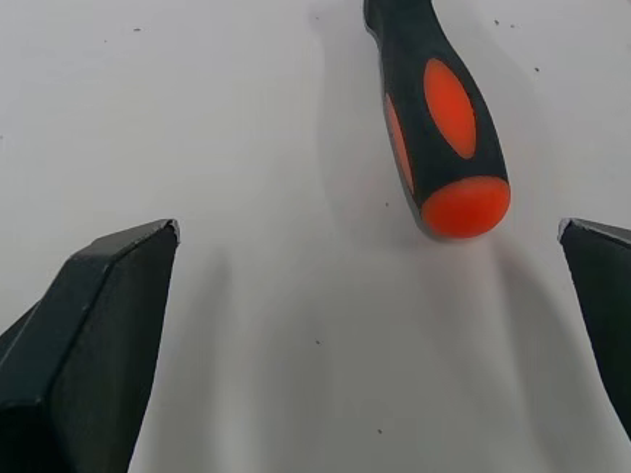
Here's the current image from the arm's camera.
In the actual world, the spot at pixel <421, 71> is how far from the spot at pixel <373, 174>? Answer: 3.0cm
What is the direct line distance between the spot at pixel <602, 353> and the spot at pixel <617, 176>? Answer: 7.9cm
Any idea how far the spot at pixel <112, 277> is from the spot at pixel <528, 105>? Answer: 13.4cm
Give me the range from the camera to the spot at pixel <373, 174>. Answer: 15.6cm
Camera-to-spot at pixel <112, 277> range? Answer: 7.4cm
So how far away from us is the spot at pixel <421, 71> in this picture? Answer: 14.9cm
What depth would a depth sensor at the camera report for the spot at pixel <528, 105>? Answer: 16.5cm
